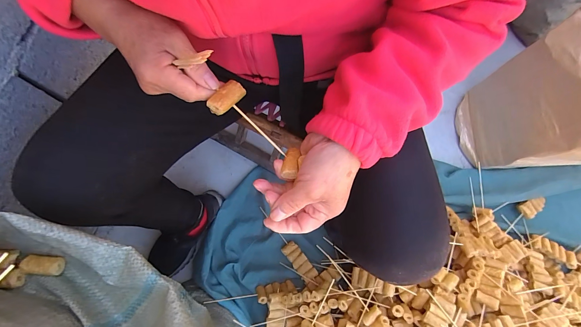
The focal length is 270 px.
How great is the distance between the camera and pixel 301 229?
29.4cm

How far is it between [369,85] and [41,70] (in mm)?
560

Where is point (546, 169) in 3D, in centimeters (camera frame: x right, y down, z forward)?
(71.5, 1.6, 75.9)

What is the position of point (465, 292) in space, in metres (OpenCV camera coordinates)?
(0.337, 0.249, 0.523)

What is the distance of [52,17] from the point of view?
27.2 centimetres

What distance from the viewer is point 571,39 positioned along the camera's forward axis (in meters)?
0.54

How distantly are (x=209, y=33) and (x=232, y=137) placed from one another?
516 millimetres

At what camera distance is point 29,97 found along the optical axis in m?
0.46

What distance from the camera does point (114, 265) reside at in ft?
0.94

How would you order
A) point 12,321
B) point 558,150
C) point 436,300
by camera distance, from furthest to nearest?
1. point 558,150
2. point 436,300
3. point 12,321

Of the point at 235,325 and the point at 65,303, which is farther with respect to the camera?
the point at 235,325

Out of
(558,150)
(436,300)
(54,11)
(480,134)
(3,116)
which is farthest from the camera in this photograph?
(480,134)

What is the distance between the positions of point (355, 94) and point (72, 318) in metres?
0.36

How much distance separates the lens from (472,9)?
0.833ft

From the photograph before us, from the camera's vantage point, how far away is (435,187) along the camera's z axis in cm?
32.7

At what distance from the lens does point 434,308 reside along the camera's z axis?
0.51 meters

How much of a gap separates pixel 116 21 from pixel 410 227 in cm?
36.7

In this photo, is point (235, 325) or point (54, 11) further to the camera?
point (235, 325)

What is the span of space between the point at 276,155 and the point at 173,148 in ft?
1.20

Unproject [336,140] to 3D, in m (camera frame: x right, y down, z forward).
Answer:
(0.044, -0.021, 0.256)

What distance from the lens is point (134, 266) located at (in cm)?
28.3

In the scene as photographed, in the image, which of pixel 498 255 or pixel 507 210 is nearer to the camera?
pixel 498 255

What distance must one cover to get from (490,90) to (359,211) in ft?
2.05
